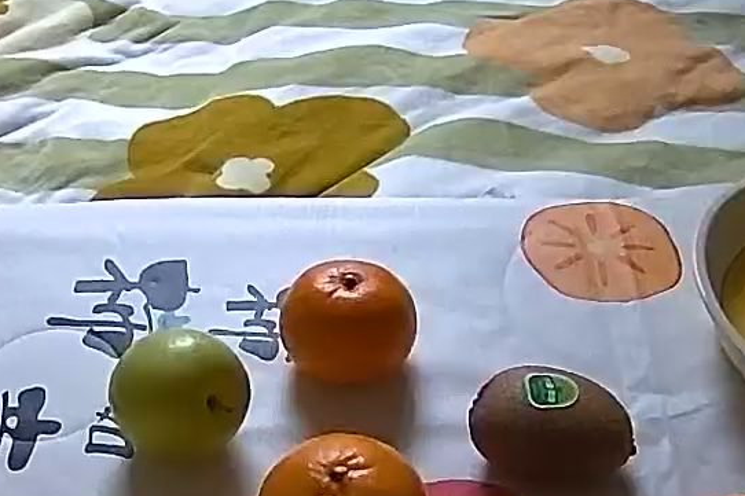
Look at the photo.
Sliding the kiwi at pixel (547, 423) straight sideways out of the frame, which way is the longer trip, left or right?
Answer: left
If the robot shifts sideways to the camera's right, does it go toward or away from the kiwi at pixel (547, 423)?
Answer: toward
